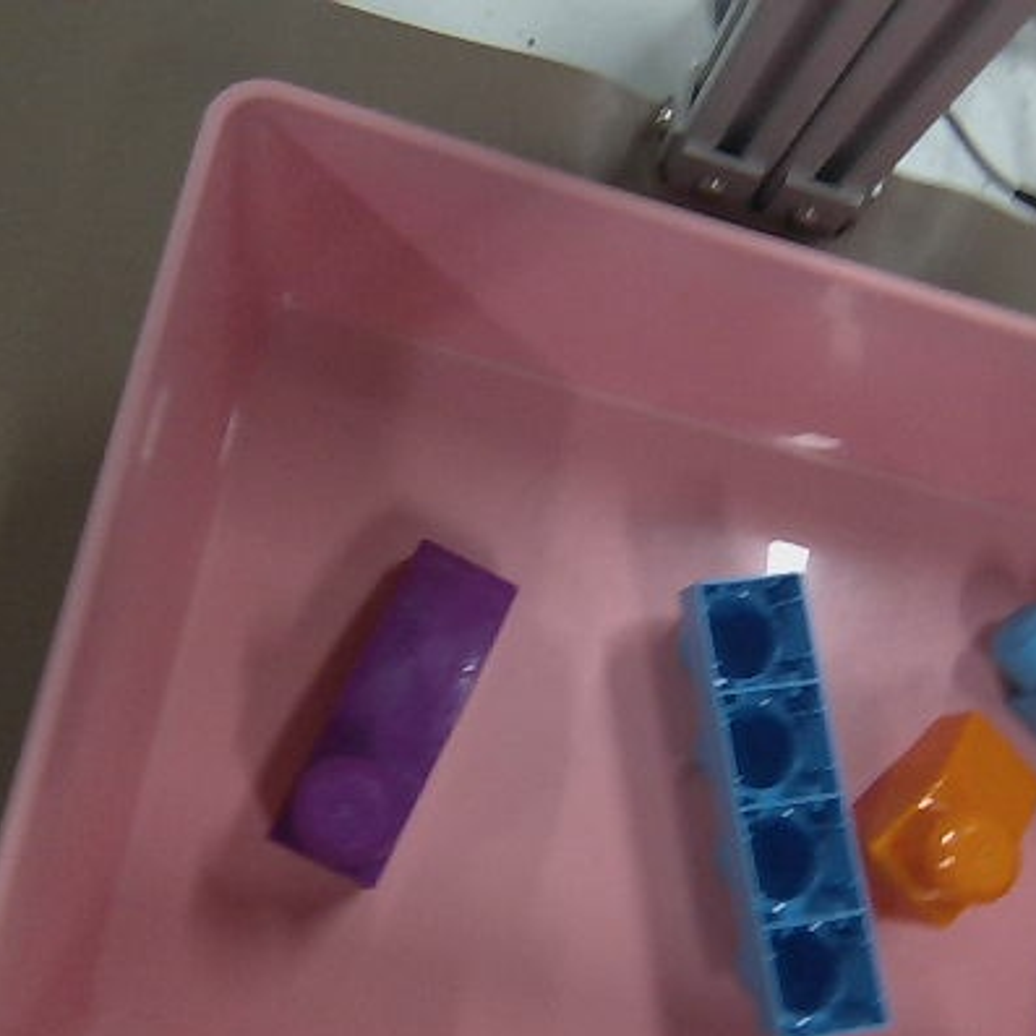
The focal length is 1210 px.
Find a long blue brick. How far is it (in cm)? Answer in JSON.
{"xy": [784, 807], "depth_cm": 33.8}
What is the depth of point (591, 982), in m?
0.36
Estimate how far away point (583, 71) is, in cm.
40.6
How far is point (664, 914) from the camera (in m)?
0.37
